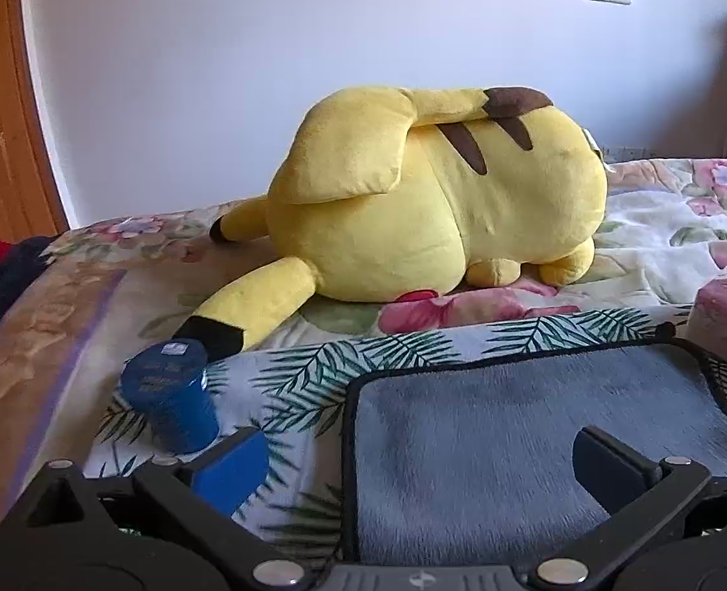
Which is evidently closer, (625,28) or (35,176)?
(625,28)

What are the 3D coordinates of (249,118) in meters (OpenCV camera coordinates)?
(-0.372, -0.562, 1.434)

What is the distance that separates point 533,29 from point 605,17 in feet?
0.851

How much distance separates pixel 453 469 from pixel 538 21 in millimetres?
1441

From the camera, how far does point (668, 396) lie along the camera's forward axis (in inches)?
12.11

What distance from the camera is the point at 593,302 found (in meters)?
0.476

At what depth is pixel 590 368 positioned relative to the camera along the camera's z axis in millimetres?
356

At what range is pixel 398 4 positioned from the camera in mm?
1249

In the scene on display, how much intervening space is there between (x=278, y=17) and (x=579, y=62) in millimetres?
951

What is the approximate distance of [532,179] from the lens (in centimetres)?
47.4

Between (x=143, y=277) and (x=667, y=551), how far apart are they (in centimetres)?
64.9

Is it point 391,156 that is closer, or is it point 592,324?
point 592,324

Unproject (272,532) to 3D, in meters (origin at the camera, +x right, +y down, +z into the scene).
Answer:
(-0.061, 0.147, 0.273)

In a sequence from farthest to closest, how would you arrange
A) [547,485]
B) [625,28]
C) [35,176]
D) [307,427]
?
[35,176] → [625,28] → [307,427] → [547,485]

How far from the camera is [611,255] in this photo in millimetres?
552

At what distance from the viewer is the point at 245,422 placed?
361mm

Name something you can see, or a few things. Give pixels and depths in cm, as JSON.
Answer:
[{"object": "big yellow plush toy", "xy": [439, 196], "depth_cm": 48.3}, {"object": "blue tin", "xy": [171, 392], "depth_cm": 30.4}, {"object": "grey towel", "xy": [522, 421], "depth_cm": 31.5}]

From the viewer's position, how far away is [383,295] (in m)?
0.496
